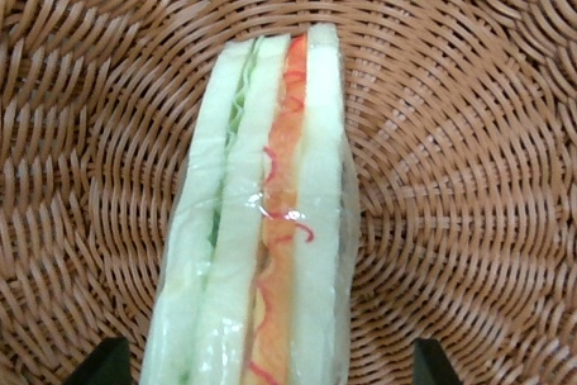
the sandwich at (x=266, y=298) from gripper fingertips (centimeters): 4.1
